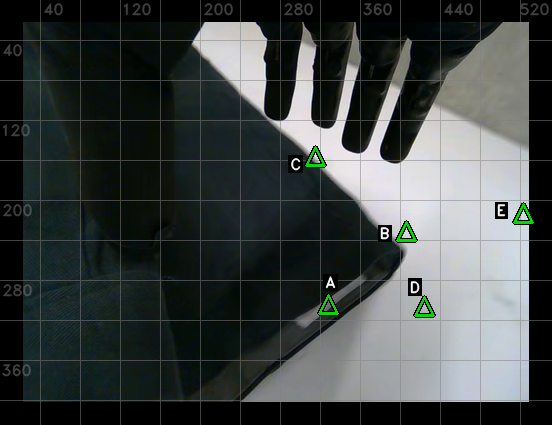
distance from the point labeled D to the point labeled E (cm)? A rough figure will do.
24 cm

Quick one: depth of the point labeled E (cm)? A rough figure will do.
38 cm

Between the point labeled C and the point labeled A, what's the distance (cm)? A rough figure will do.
20 cm

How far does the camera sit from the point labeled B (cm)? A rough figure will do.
32 cm

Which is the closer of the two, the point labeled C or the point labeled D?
the point labeled D

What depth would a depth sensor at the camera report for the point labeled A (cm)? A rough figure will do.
24 cm

